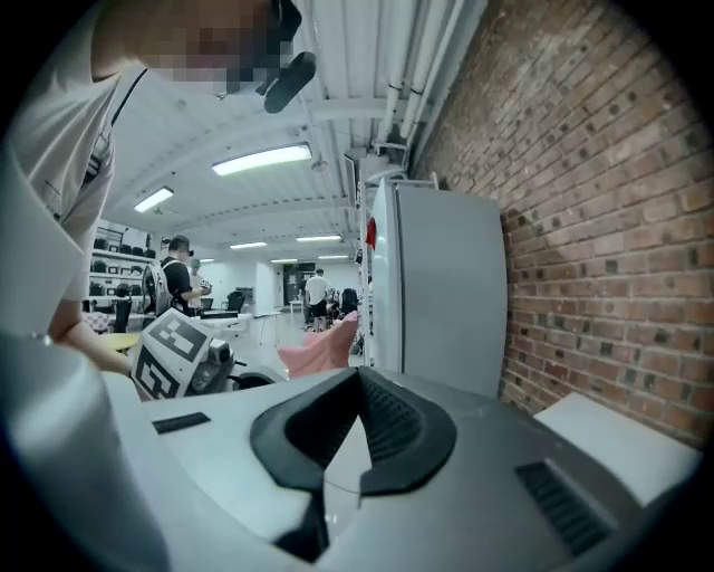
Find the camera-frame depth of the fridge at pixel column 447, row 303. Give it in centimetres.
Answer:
approx. 57.9 centimeters
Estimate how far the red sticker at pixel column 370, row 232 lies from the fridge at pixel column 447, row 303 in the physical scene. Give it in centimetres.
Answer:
approx. 47.2 centimeters
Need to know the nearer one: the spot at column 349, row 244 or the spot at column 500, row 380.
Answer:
the spot at column 500, row 380
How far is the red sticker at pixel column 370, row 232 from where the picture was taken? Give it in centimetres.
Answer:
approx. 79.2 centimeters
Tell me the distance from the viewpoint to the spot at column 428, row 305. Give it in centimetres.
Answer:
approx. 57.7 centimeters
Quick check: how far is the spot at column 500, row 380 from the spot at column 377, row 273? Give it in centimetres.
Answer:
approx. 83.1 centimeters
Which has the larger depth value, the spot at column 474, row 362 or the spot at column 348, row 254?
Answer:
the spot at column 348, row 254
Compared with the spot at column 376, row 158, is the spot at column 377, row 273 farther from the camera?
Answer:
no
